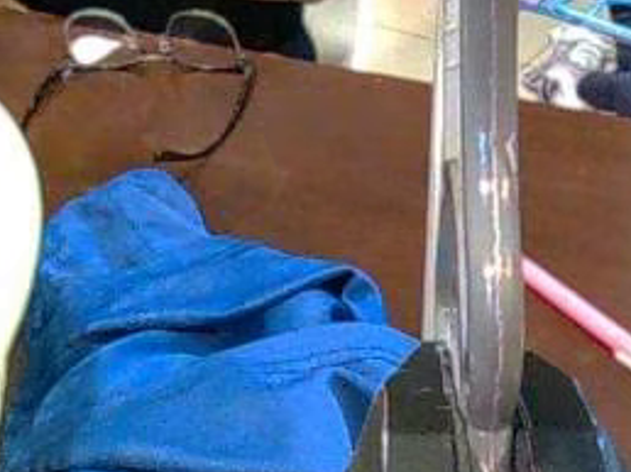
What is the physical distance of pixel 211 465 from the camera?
292 mm

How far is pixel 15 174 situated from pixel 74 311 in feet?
0.22

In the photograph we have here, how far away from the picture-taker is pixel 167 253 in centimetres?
44.7

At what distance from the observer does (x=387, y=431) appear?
84 millimetres

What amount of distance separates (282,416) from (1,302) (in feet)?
0.31

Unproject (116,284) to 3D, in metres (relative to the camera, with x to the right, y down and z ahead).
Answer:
(-0.083, 0.021, 0.422)

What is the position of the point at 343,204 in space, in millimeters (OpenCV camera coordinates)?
(15, -16, 497)

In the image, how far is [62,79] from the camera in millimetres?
655

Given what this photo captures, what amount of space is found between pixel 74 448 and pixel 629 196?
288mm

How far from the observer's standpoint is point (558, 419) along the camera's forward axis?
0.08 metres

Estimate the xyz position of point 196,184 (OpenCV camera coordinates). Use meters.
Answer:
(-0.062, -0.027, 0.531)

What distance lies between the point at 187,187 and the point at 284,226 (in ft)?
0.23

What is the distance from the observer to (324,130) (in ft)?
1.84

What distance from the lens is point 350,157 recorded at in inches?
20.95

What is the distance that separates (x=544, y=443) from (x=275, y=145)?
0.48 m

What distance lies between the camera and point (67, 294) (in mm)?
421

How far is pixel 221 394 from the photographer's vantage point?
0.32 meters
